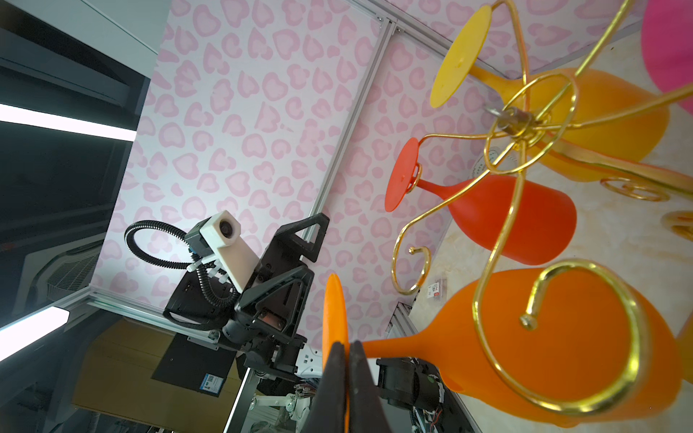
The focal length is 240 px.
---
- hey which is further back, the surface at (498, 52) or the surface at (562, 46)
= surface at (498, 52)
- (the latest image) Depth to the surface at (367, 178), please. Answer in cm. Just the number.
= 77.4
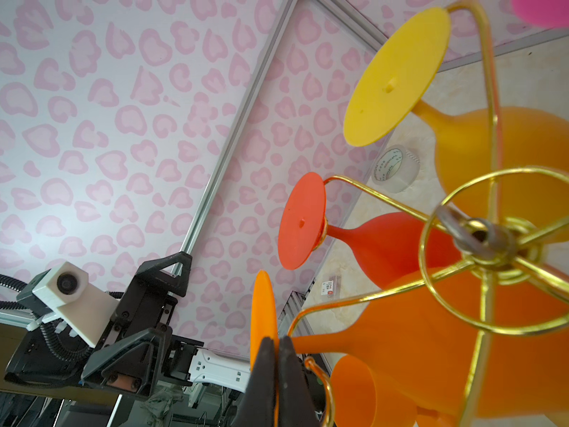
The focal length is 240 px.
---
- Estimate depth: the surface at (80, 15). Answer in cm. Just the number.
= 50.2
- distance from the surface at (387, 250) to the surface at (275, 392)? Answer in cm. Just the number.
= 16.3
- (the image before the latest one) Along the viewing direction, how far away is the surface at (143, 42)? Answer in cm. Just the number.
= 187.7
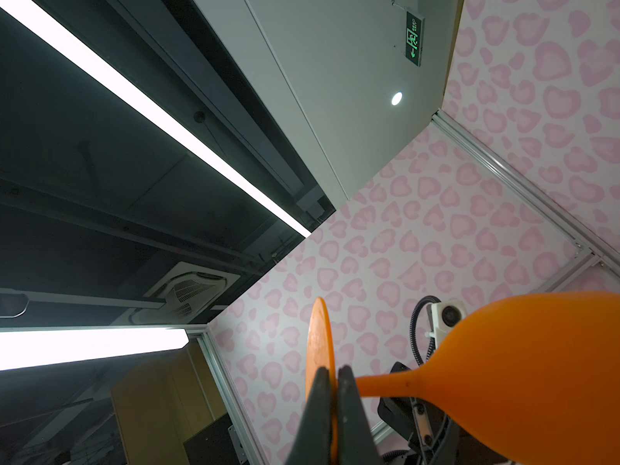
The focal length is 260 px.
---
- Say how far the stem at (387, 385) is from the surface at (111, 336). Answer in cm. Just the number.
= 70.5
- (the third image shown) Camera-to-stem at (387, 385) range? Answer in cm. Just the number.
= 12.0
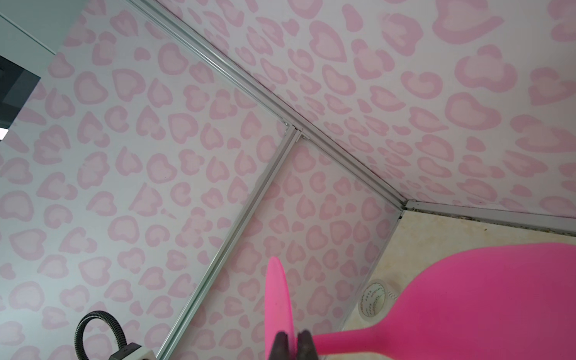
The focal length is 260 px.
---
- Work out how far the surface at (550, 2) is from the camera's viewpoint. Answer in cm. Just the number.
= 22.5
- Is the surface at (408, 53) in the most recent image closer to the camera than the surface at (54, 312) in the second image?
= nope
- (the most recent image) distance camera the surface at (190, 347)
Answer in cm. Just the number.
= 68.7
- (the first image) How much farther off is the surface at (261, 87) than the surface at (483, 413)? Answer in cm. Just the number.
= 26.6
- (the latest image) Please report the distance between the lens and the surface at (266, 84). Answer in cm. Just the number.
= 68.6
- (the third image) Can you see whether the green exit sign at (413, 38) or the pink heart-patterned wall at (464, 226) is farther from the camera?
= green exit sign
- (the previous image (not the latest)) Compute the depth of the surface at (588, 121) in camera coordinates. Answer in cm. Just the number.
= 46.2
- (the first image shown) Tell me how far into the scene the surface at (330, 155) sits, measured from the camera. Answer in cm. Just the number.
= 75.1
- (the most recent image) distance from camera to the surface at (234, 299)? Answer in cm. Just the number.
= 71.5
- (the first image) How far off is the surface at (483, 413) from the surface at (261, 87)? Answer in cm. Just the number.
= 87.9
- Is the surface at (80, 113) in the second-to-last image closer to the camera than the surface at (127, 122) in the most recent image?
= nope
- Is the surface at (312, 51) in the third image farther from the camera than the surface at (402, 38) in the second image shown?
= yep
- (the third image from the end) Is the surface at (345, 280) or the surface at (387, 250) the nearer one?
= surface at (387, 250)
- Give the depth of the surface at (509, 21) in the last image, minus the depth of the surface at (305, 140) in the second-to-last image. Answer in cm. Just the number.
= -193.6
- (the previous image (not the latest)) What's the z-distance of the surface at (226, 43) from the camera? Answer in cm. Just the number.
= 139.9
